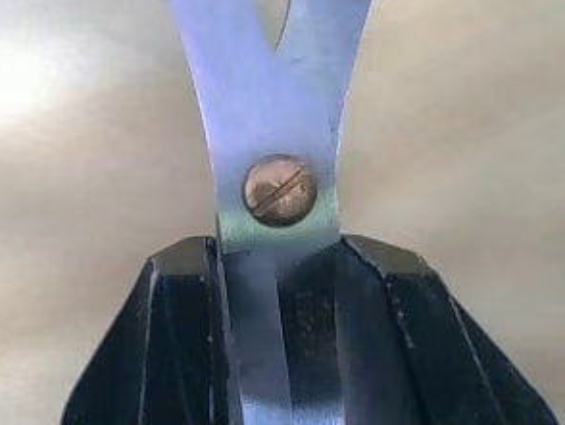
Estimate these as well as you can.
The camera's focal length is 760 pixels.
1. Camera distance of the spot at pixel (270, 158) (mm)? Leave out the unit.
94
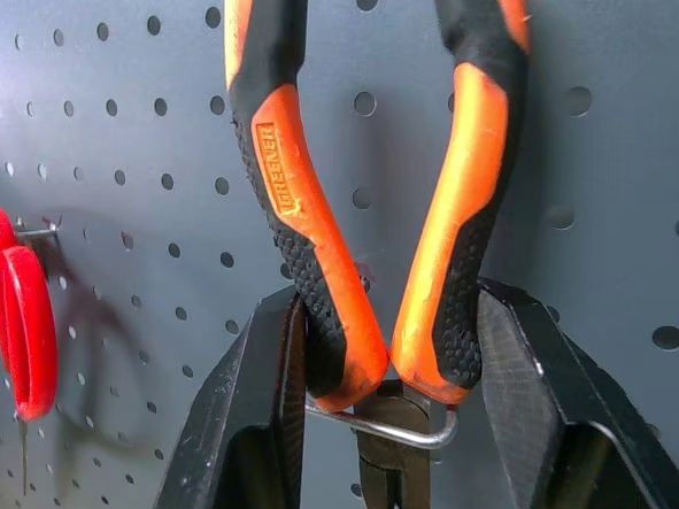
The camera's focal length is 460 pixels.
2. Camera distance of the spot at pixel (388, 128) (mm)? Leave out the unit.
121
